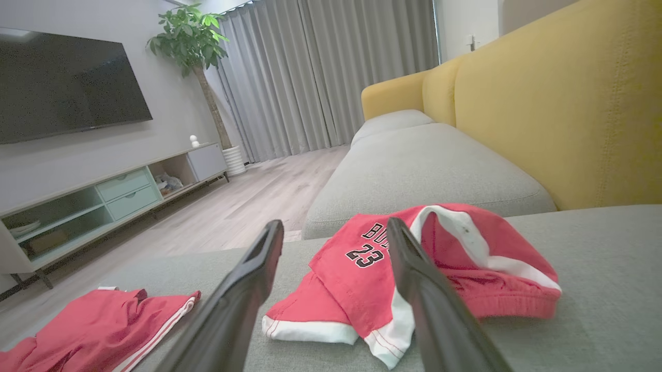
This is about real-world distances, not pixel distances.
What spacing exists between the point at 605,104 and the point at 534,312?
0.434 m

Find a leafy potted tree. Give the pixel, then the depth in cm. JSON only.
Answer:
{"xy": [191, 36], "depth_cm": 269.3}

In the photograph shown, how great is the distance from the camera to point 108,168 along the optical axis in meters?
2.094

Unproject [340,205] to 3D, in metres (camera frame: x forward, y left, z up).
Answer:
(0.623, -0.022, 0.004)

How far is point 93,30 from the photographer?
6.791 feet

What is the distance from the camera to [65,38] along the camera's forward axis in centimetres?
179.9

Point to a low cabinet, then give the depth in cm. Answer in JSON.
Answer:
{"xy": [103, 196], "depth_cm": 174.9}

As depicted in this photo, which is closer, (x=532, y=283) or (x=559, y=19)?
(x=532, y=283)

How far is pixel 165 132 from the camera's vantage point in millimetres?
2663

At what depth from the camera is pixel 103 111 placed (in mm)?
2029

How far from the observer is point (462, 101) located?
1185 mm

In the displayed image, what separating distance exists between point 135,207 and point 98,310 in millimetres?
2024

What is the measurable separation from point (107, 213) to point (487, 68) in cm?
237.2

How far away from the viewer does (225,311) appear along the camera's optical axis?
0.066m

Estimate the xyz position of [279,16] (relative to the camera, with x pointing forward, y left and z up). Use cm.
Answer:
(319.5, 66.9, 243.1)

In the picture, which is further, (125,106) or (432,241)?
(125,106)

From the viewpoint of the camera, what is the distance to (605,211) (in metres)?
0.345

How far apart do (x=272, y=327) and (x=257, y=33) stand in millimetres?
4020

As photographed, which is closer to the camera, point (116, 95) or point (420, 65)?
point (116, 95)

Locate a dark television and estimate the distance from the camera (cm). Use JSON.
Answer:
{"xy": [67, 88], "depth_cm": 179.1}
